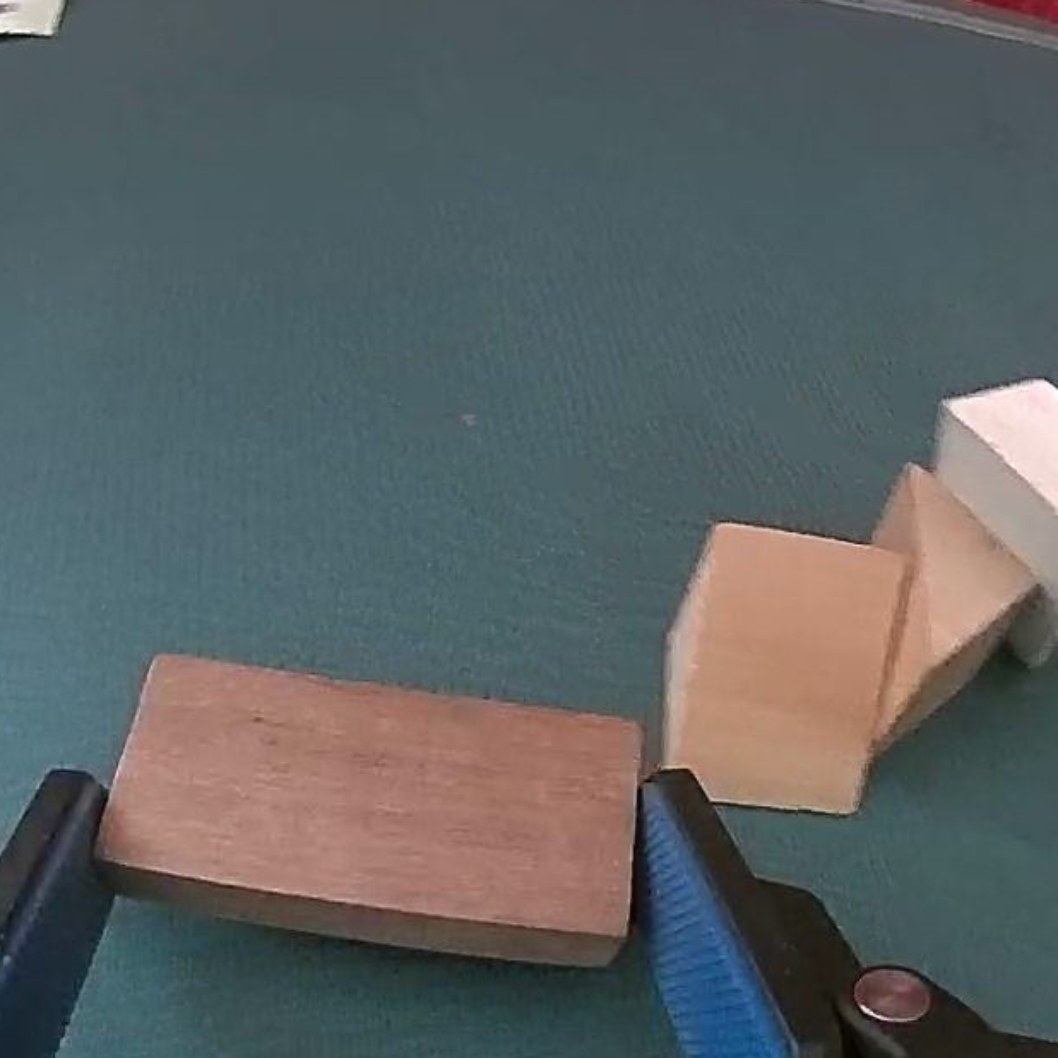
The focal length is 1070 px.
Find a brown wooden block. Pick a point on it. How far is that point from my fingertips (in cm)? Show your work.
Where the fingertips would meet: at (382, 793), depth ≈ 13.1 cm
Brown wooden block: at (273, 796), depth ≈ 11.5 cm
Ahead = object depth - fingertip depth = 11.5 - 13.1 = -1.6 cm
Right of the fingertips ≈ -1.2 cm
Down from the fingertips ≈ -0.4 cm
Distance = √(ahead² + right² + down²) = √((-1.6)² + (-1.2)² + (-0.4)²) = 2.0 cm
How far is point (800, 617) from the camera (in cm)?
13.8
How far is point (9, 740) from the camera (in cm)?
14.5
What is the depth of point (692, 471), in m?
0.19
